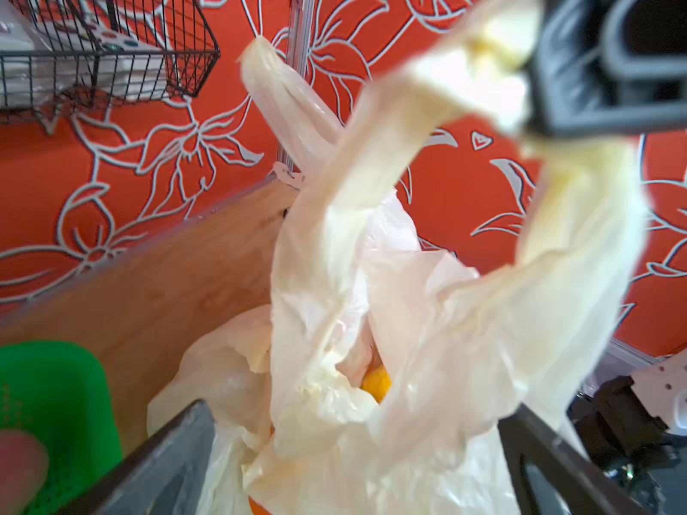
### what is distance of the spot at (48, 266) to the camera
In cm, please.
I'd say 42.1 cm.

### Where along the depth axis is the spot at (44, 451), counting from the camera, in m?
Somewhere near 0.270 m.

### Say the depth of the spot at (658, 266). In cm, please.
Close to 53.0 cm.

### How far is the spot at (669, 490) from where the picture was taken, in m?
It's roughly 0.417 m from the lens.

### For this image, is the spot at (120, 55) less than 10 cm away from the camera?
No

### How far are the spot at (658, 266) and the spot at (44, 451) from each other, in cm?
They're about 91.7 cm apart.

